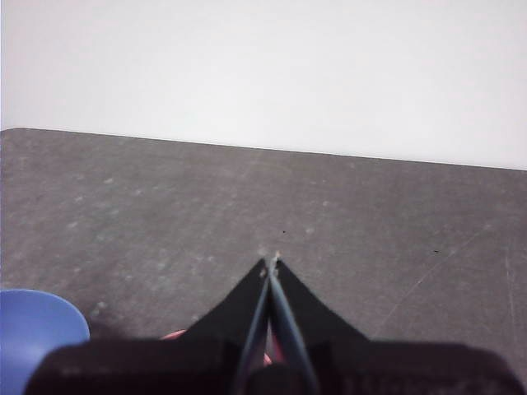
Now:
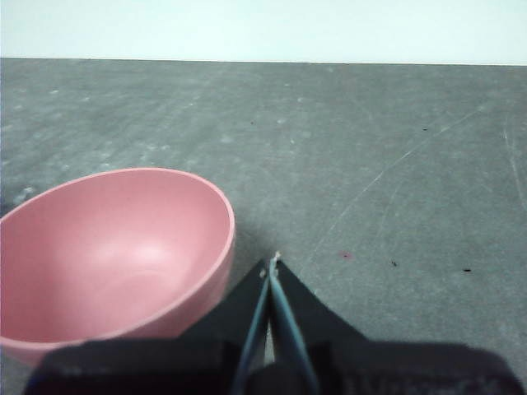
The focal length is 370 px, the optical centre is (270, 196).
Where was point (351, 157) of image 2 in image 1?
[371, 282]
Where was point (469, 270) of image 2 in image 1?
out of view
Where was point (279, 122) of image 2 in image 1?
[308, 231]
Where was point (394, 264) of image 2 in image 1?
out of view
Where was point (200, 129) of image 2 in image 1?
[239, 237]
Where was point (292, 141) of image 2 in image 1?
[320, 258]
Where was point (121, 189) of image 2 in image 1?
hidden
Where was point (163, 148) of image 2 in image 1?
[209, 260]
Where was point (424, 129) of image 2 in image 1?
[435, 251]
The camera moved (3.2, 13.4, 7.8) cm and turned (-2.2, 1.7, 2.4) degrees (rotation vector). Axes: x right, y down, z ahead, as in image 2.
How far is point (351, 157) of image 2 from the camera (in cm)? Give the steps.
Same point in image 1: (371, 282)
Lens distortion: small
Corrected for the turn = (371, 282) rotated by (2.2, -1.7, -2.4) degrees = (362, 263)
Shift in y = 263 - 157 = 106 px
Pixels from centre = 263 - 196 = 67 px
Depth = (focal length * move down - pixels from centre * move ahead) / shift = (370 * 13.4 - 67 * 7.8) / 106 = (4958 - 522.6) / 106 = 4435.4 / 106 = 41.8 cm
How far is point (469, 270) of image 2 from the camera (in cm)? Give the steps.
Same point in image 1: out of view, so can't triangulate
Depth ≈ 28.1 cm
